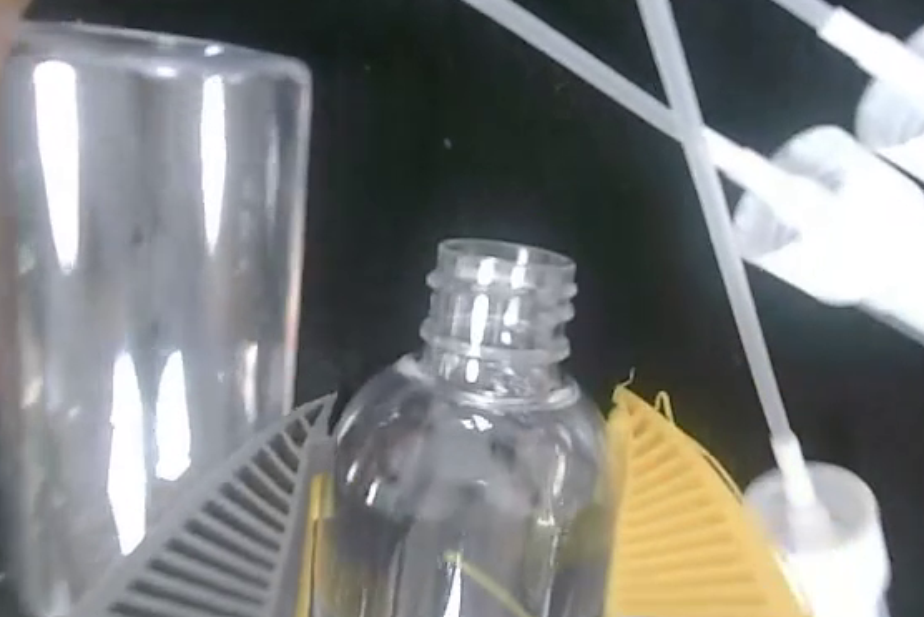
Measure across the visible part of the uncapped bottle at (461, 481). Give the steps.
Actual span ~ 4.8 cm
Edges: (335, 478), (605, 485)
Apparent span = sqrt((605 - 335)**2 + (485 - 478)**2) = 270 px
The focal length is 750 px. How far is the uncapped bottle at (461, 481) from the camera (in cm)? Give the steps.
Depth = focal length * actual span / apparent span = 750 * 4.8 / 270 = 13.3 cm
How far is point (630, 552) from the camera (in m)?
0.121
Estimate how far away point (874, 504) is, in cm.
15.5
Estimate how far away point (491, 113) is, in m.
0.135
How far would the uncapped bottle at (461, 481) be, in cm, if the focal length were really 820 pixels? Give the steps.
Depth = focal length * actual span / apparent span = 820 * 4.8 / 270 = 14.6 cm
